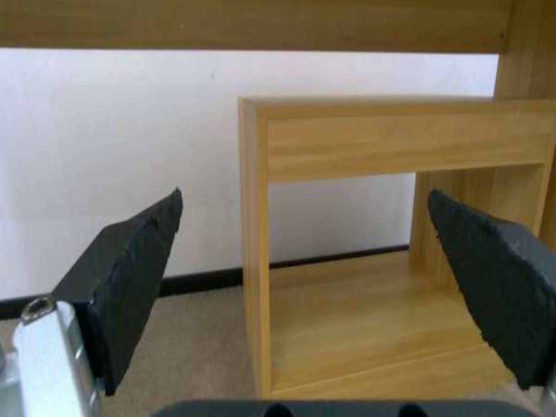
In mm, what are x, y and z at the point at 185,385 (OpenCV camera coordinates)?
(-215, 309, 709)

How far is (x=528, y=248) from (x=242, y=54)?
889 mm

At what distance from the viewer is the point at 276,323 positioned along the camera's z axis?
728 mm

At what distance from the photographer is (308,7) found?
620 mm

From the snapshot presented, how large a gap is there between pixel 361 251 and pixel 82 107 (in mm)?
951

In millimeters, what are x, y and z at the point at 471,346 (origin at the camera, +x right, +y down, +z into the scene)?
(429, 230, 660)

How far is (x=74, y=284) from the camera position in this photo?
74 mm

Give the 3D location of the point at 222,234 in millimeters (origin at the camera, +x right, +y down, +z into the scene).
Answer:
(-180, 64, 993)

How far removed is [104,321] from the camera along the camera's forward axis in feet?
0.232

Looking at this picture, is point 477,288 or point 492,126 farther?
point 492,126

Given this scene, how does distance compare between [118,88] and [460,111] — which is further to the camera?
[118,88]

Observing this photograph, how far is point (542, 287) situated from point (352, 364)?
0.603 metres

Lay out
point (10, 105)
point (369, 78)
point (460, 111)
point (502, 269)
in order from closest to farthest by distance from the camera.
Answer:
point (502, 269), point (460, 111), point (10, 105), point (369, 78)

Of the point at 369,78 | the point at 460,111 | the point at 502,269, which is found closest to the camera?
the point at 502,269

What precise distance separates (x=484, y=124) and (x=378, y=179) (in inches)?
21.02

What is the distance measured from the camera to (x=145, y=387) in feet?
2.307

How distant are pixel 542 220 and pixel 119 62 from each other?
1088mm

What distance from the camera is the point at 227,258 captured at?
3.326 ft

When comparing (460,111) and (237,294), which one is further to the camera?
(237,294)

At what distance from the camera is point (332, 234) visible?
107.6 cm

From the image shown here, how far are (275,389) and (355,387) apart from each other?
16.4 cm

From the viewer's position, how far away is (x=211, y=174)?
943 millimetres

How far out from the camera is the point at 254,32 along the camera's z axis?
0.612 meters
